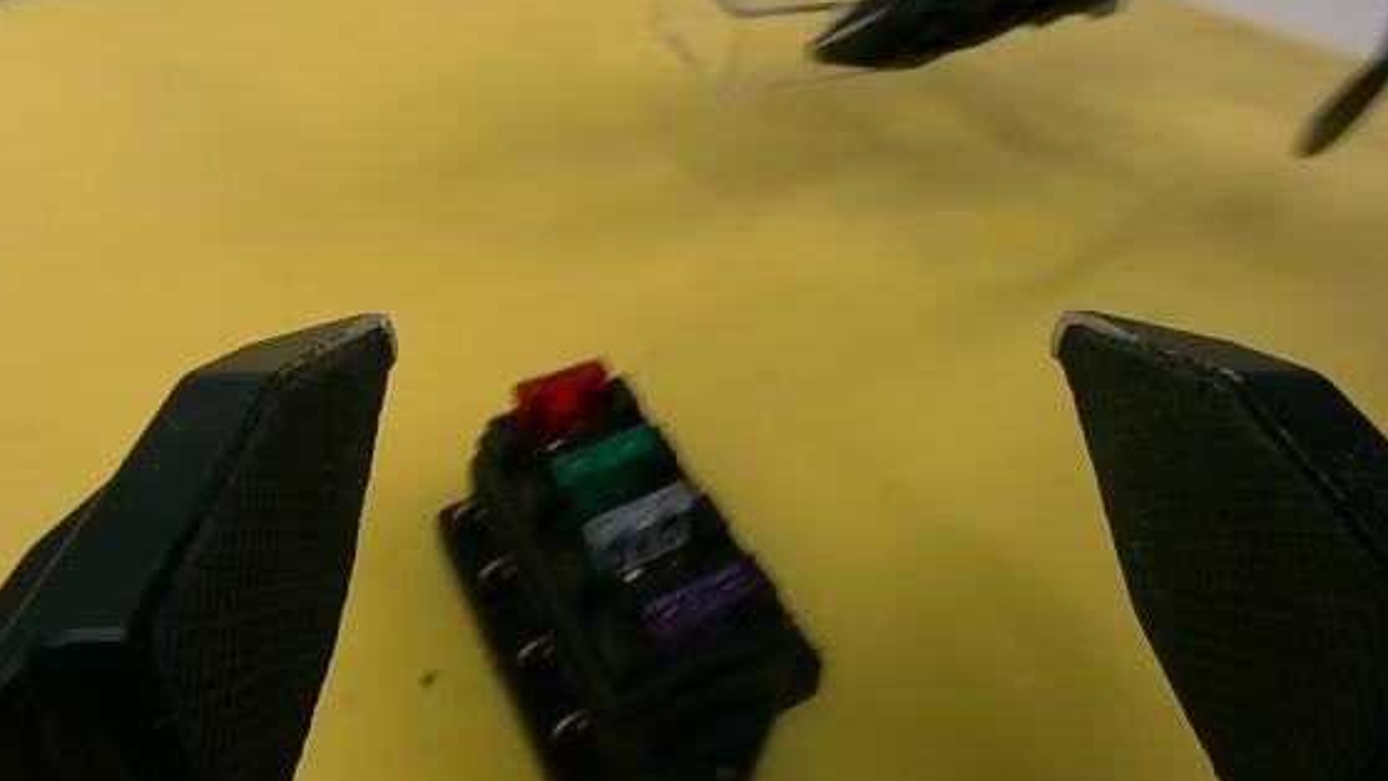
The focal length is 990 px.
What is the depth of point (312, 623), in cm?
7.9
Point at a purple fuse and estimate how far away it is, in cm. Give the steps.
Position in the image: (695, 613)
Edges: (650, 635), (765, 582)
Apparent size = sqrt((765 - 650)^2 + (635 - 582)^2) = 127 px
Actual size: about 2.1 cm
Distance = focal length * actual size / apparent size = 990 * 2.1 / 127 = 16.4 cm
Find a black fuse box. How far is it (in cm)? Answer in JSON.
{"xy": [650, 655], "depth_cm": 15.2}
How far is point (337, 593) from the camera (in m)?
0.086
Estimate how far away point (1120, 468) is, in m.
0.091
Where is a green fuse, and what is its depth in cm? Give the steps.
Position in the image: (600, 476)
Edges: (564, 490), (665, 450)
Apparent size = sqrt((665 - 564)^2 + (490 - 450)^2) = 109 px
Actual size: about 2.0 cm
Distance = focal length * actual size / apparent size = 990 * 2.0 / 109 = 18.2 cm
